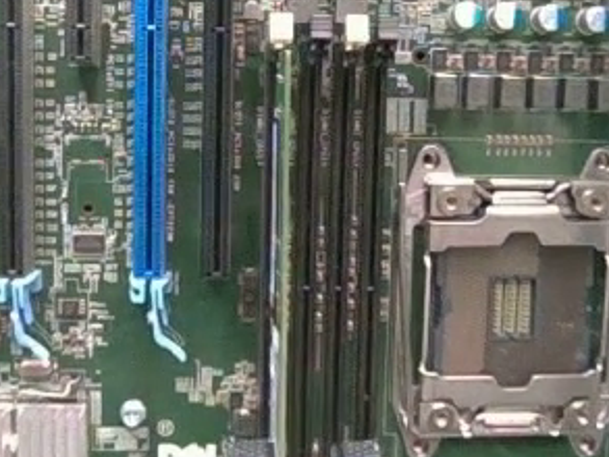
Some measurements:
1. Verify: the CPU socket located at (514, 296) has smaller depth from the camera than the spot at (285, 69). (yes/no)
no
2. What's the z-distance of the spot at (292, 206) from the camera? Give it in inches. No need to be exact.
10 inches
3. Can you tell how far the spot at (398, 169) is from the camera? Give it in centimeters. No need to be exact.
26 centimeters
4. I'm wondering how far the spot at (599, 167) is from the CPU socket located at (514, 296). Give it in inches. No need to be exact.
2 inches
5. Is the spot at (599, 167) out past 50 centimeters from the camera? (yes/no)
no
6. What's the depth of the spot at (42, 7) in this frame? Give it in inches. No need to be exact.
10 inches
